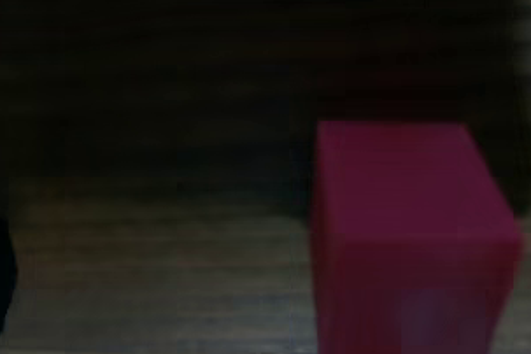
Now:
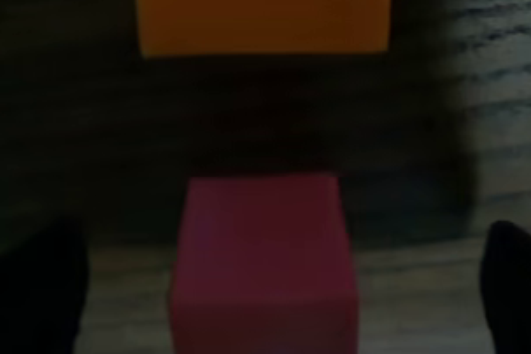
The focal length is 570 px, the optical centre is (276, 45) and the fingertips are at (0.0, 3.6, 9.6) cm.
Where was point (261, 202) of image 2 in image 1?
[394, 149]
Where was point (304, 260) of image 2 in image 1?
[454, 206]
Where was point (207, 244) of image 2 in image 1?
[351, 186]
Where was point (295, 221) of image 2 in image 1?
[433, 168]
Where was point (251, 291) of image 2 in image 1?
[411, 233]
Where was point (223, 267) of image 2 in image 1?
[375, 209]
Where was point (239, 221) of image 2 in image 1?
[377, 166]
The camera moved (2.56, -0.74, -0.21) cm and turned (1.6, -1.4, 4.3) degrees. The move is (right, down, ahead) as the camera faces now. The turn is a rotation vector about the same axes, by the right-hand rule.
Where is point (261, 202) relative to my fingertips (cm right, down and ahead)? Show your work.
Same point in image 1: (394, 149)
Lens distortion: small
Corrected for the turn = (394, 149) rotated by (-1.6, 1.4, -4.3) degrees = (417, 156)
Shift in x = 417 − 261 = 156 px
Pixels from centre = 417 − 276 = 141 px
Depth = (focal length × move right − pixels from centre × move ahead) ÷ shift = (570 × 2.56 − 141 × (-0.21)) ÷ 156 = (1459.2 − (-29.61)) ÷ 156 = 1488.81 ÷ 156 = 9.5 cm
Right of the camera = (x − centre x) × depth ÷ focal length = (261 − 276) × 9.5 ÷ 570 = -0.2 cm
Down from the camera = (y − centre y) × depth ÷ focal length = (202 − 45) × 9.5 ÷ 570 = 2.6 cm
Offset = (right, down, depth) − fingertips = (-0.2, 2.6, 9.5) − (0.0, 3.6, 9.6) = (-0.2, -1.0, -0.1) cm
Between the fingers? yes
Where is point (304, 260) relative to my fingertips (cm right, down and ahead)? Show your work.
Same point in image 1: (454, 206)
Lens distortion: small
Corrected for the turn = (454, 206) rotated by (-1.6, 1.4, -4.3) degrees = (483, 210)
Shift in x = 483 − 304 = 179 px
Pixels from centre = 483 − 276 = 207 px
Depth = (focal length × move right − pixels from centre × move ahead) ÷ shift = (570 × 2.56 − 207 × (-0.21)) ÷ 179 = (1459.2 − (-43.47)) ÷ 179 = 1502.67 ÷ 179 = 8.4 cm
Right of the camera = (x − centre x) × depth ÷ focal length = (304 − 276) × 8.4 ÷ 570 = 0.4 cm
Down from the camera = (y − centre y) × depth ÷ focal length = (260 − 45) × 8.4 ÷ 570 = 3.2 cm
Offset = (right, down, depth) − fingertips = (0.4, 3.2, 8.4) − (0.0, 3.6, 9.6) = (0.4, -0.4, -1.2) cm
Between the fingers? yes
